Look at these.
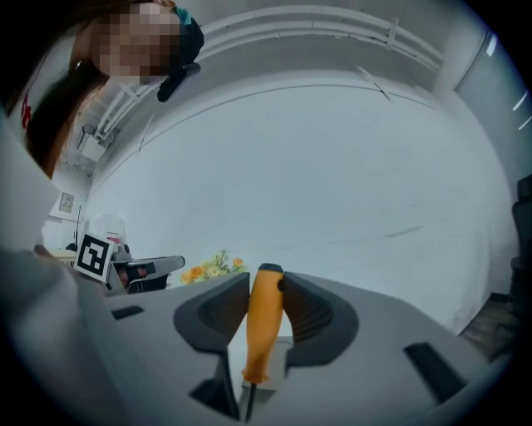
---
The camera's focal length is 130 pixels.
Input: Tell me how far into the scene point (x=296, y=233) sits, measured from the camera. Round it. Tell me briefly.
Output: 47 cm from the camera.
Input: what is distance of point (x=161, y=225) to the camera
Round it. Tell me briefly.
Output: Roughly 61 cm.
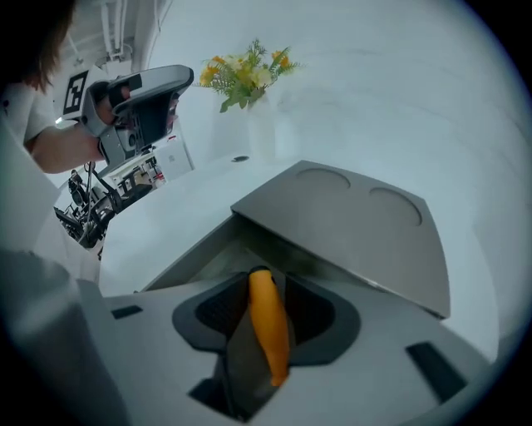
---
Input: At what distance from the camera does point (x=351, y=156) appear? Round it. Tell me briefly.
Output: Looks like 29 cm.
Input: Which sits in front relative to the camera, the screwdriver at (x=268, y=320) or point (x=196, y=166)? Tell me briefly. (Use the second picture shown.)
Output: Closer: the screwdriver at (x=268, y=320)
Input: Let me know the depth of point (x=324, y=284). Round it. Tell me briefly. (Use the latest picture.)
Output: 8 cm from the camera.
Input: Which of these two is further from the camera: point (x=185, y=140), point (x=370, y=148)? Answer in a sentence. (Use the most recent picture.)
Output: My answer is point (x=185, y=140).
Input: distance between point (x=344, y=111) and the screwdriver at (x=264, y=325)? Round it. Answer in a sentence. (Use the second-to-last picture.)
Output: I get 89 cm.
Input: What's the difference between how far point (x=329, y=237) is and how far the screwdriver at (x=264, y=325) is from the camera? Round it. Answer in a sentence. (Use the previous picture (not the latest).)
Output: I'd say 36 cm.
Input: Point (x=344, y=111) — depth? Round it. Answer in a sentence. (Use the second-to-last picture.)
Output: That's 51 cm.
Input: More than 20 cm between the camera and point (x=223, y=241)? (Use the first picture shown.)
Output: Yes
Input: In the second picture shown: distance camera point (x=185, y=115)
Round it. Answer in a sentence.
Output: The camera is 69 cm from point (x=185, y=115).
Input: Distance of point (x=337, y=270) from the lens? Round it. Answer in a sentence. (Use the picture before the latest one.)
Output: It's 41 cm away.
